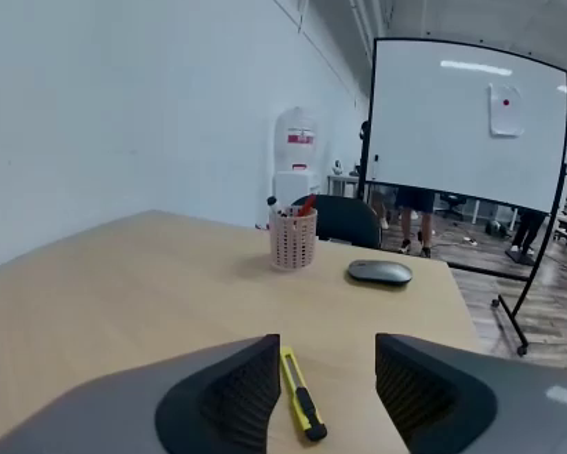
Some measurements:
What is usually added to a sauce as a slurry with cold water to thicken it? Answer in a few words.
Cornstarch
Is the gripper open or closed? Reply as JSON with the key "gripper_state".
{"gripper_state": "open"}
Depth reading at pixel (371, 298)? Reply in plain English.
Pixel (371, 298) appears at a camera distance of 26.1 cm.
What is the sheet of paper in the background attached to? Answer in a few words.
The whiteboard
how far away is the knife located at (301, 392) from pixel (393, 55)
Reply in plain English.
In the real scene, pixel (393, 55) and the knife located at (301, 392) are separated by 138.9 cm, point to point.
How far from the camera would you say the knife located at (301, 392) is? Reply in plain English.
The range from the camera to the knife located at (301, 392) is 13.4 cm.
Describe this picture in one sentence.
A gripper's two dark fingers reach over a light wooden table holding a yellow utility knife, a pink holder and a grey computer mouse, with a whiteboard and people's legs in the background.
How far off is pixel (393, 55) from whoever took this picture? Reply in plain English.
The depth of pixel (393, 55) is 84.4 cm.
